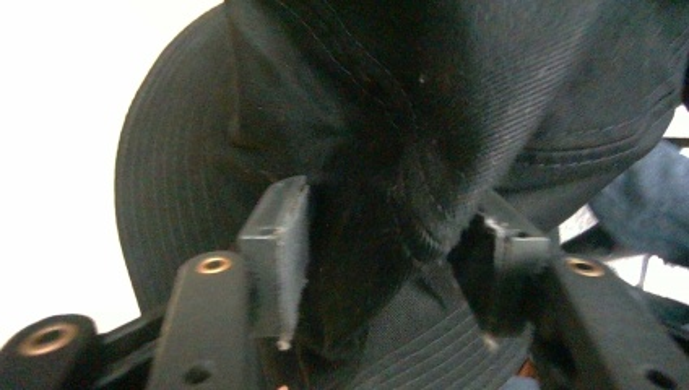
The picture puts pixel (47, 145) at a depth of 341 mm.
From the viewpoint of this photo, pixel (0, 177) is 323 mm away.
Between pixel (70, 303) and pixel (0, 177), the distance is 135 mm.
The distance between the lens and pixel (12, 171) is 327 mm.
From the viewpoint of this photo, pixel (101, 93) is 369 mm away.
